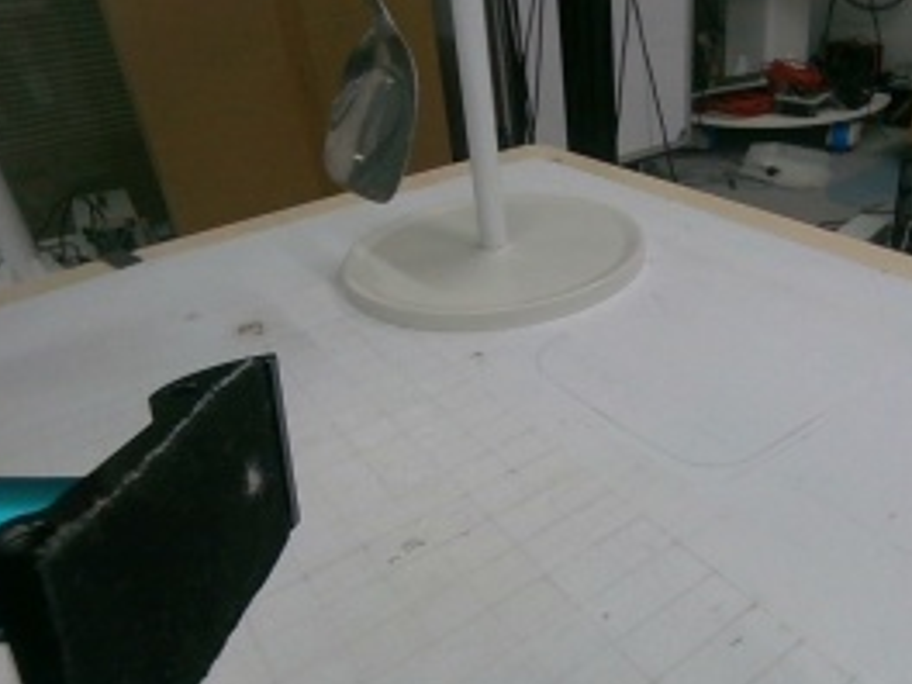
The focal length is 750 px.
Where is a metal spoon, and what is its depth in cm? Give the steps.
Pixel: (371, 108)
Endpoints: (347, 68), (415, 75)
Apparent size = sqrt((415 - 347)**2 + (75 - 68)**2) = 68 px
Physical size ~ 3.2 cm
Distance from the camera = focal length * physical size / apparent size = 750 * 3.2 / 68 = 35.3 cm
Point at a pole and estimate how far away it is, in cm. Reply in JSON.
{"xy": [475, 95], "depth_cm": 46.4}
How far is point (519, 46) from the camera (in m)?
1.41
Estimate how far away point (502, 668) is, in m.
0.24
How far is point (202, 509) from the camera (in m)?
0.07
